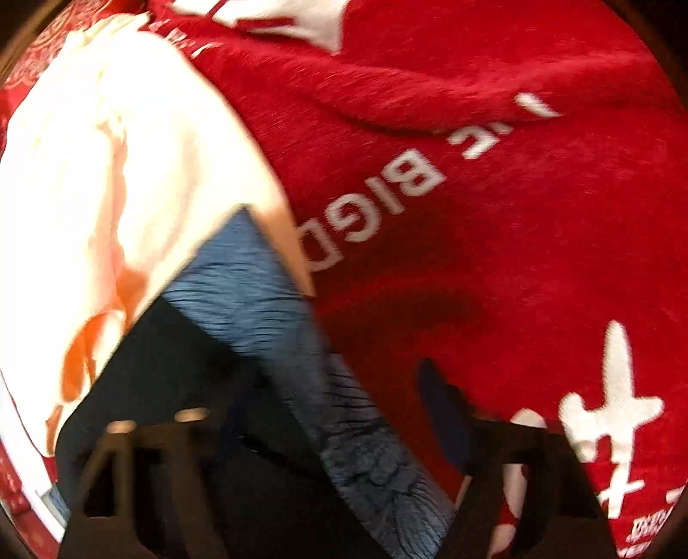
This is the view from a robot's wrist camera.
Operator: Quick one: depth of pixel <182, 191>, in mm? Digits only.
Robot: 122
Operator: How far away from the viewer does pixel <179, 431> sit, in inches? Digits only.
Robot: 2.4
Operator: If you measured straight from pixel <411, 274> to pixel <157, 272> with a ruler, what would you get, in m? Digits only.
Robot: 0.144
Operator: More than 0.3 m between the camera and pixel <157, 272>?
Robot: No
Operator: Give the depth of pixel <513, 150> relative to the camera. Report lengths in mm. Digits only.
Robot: 109
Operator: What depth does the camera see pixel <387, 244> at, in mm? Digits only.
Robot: 157
